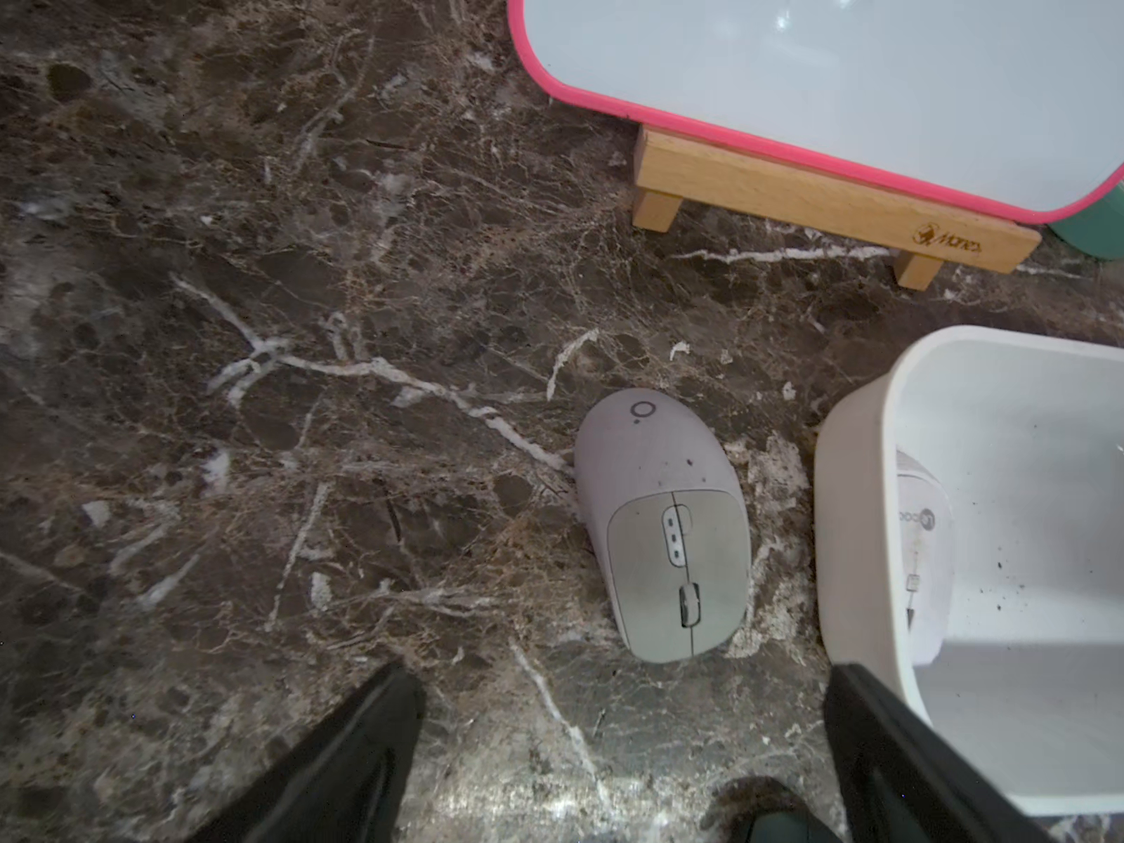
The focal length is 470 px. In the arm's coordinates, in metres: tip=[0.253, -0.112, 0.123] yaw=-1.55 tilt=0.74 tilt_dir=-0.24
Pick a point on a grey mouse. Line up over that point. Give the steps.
Grey mouse: at (664, 525)
Where the gripper would land: (563, 613)
Offset right in the image ≈ 0.033 m
Offset up in the image ≈ 0.032 m
Image right, in the arm's axes = (cos(yaw), sin(yaw)) = (cos(-1.55), sin(-1.55)) = (0.021, -1.000)
Image up, in the arm's axes = (-sin(yaw), cos(yaw)) = (1.000, 0.021)
Move = offset right × image right + offset up × image up = 0.033 × (0.021, -1.000) + 0.032 × (1.000, 0.021) = (0.033, -0.032) m
Goal = tip + move = (0.253, -0.112) + (0.033, -0.032) = (0.286, -0.144) m
Length of the move = √(0.033² + (-0.032)²) = 0.046 m
Lined up before the move (within 0.02 m)? 0.046 ≥ 0.02, so no
